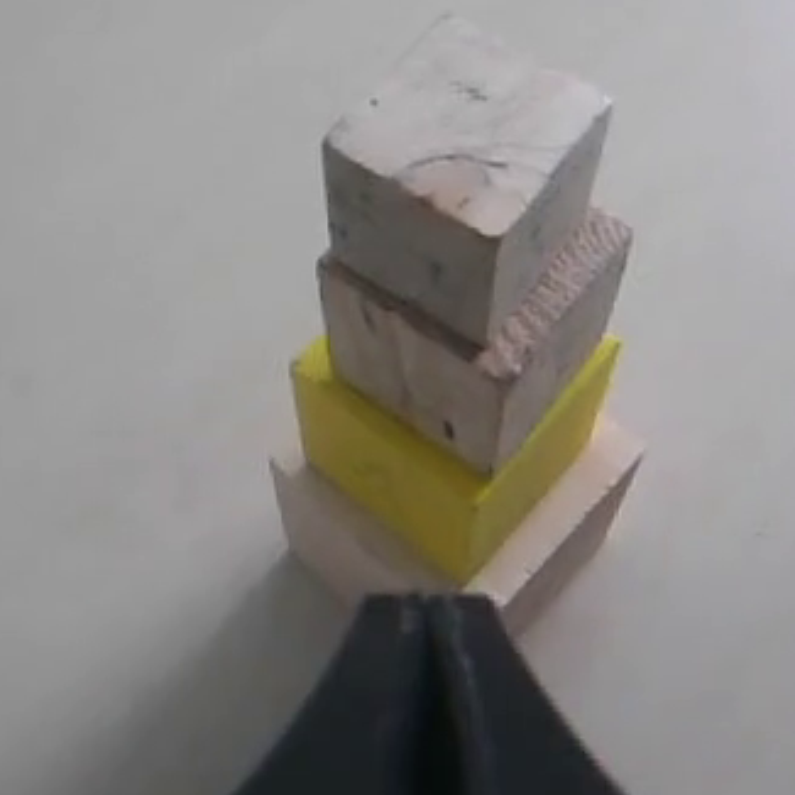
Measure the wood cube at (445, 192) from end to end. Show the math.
Physical size ≈ 5.3 cm
Opposite edges: (384, 290), (529, 60)
Apparent size = sqrt((529 - 384)^2 + (290 - 60)^2) = 272 px
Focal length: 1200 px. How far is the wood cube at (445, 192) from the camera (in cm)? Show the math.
Depth = focal length * physical size / apparent size = 1200 * 5.3 / 272 = 23.4 cm
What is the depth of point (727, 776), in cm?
38.8
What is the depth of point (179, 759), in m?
0.386
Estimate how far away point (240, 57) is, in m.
0.523
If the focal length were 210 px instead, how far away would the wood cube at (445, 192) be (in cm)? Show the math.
Depth = focal length * physical size / apparent size = 210 * 5.3 / 272 = 4.1 cm
